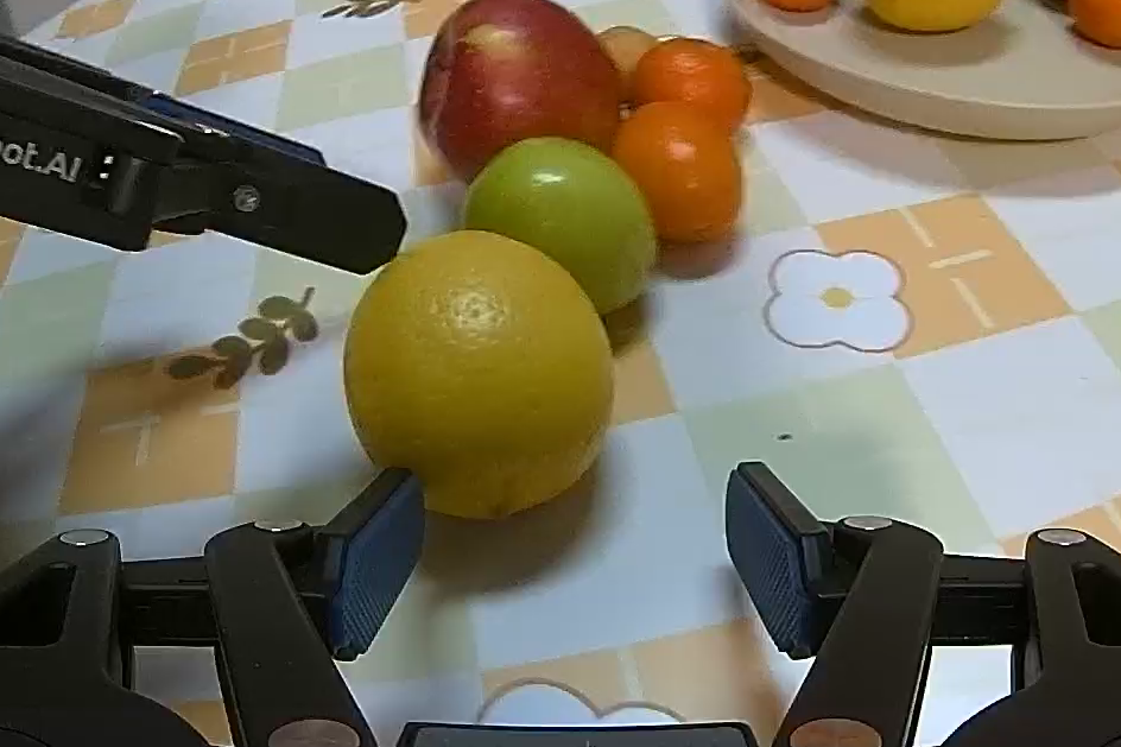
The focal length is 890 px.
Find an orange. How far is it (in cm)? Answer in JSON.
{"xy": [686, 170], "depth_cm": 23.4}
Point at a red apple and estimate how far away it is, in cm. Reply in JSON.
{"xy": [514, 68], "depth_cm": 23.9}
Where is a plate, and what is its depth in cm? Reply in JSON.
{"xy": [1017, 74], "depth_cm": 29.0}
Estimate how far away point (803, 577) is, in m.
0.10
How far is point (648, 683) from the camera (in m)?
0.16
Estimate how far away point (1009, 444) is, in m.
0.19
